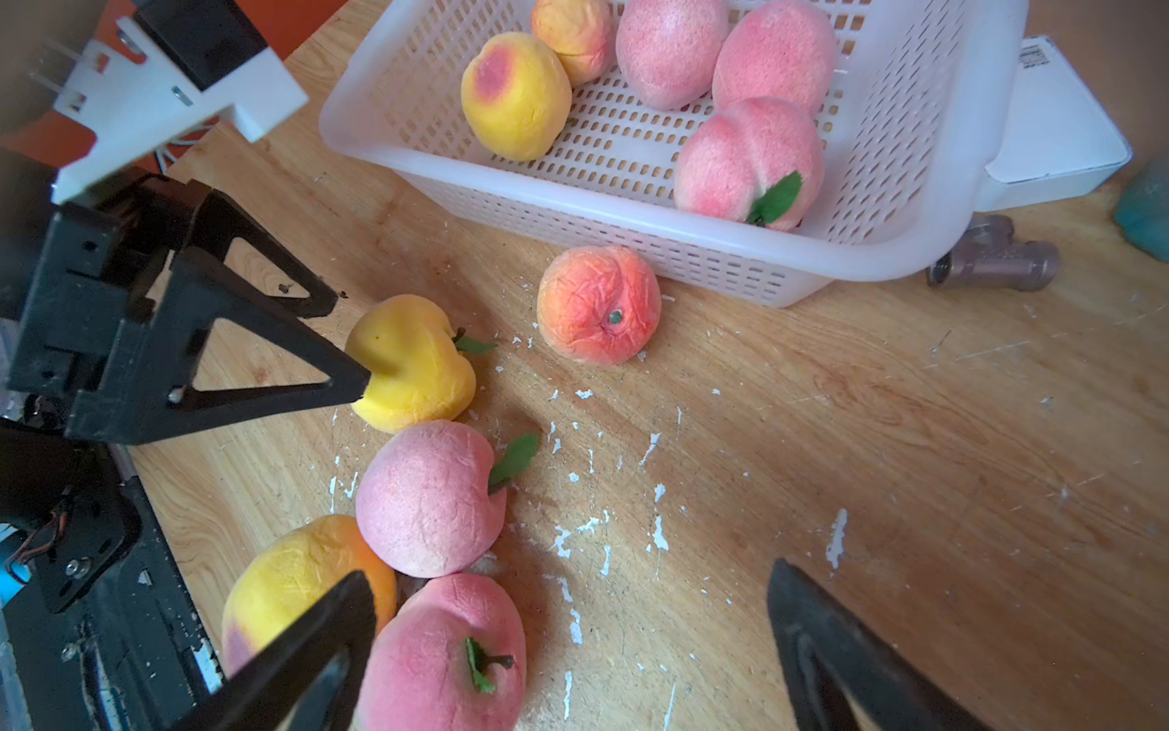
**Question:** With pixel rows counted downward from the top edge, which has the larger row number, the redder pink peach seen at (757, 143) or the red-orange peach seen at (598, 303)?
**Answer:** the red-orange peach

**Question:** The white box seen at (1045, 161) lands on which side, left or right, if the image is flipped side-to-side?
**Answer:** left

